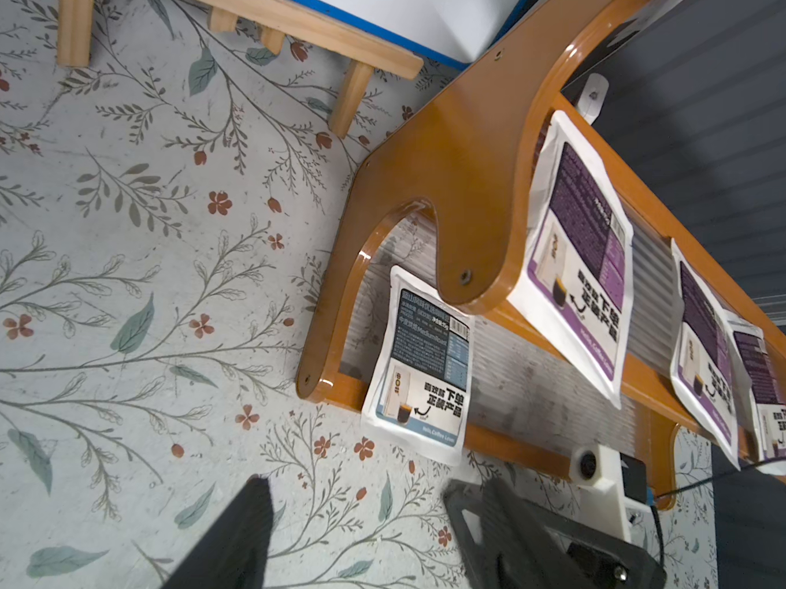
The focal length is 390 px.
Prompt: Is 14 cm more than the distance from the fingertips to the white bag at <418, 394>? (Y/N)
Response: N.

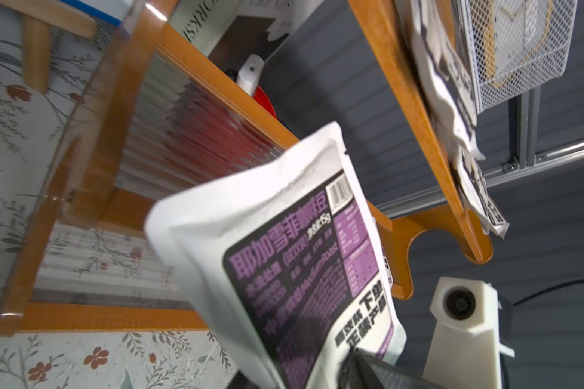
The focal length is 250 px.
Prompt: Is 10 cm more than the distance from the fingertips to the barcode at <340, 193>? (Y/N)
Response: Y.

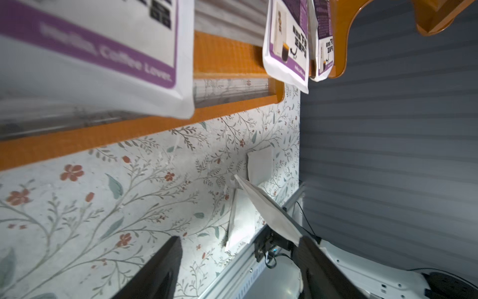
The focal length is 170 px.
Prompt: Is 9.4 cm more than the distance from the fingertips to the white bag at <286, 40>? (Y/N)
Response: N.

